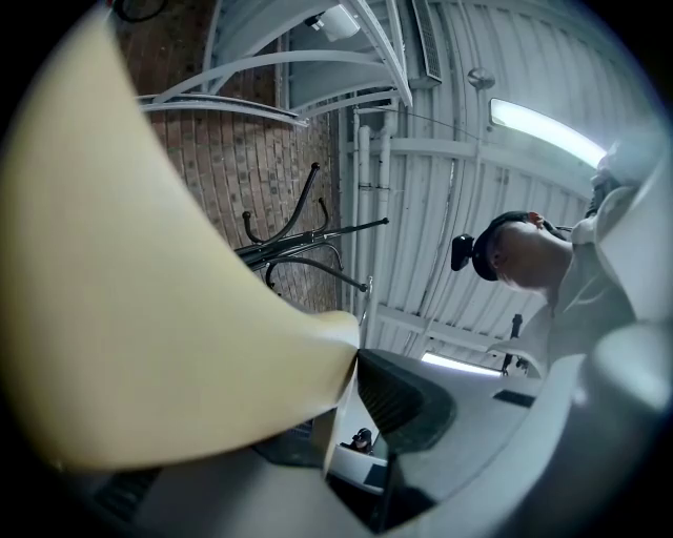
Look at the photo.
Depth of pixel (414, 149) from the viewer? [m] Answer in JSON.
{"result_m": 1.06}
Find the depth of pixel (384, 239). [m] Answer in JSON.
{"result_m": 1.39}
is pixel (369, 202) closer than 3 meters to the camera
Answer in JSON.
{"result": true}
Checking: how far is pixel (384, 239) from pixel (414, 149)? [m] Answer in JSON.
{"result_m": 0.83}
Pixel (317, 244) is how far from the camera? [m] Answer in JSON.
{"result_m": 0.46}
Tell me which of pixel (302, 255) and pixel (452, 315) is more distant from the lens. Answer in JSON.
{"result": "pixel (452, 315)"}
